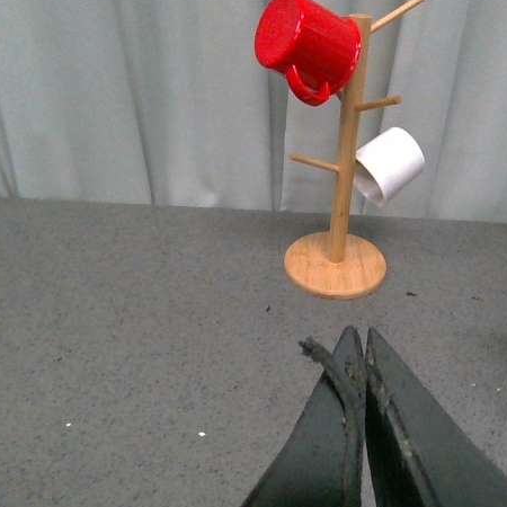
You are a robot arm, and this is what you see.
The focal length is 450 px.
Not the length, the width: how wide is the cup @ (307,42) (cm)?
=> 9.4 cm
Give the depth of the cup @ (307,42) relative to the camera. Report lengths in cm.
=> Depth: 36.9 cm.
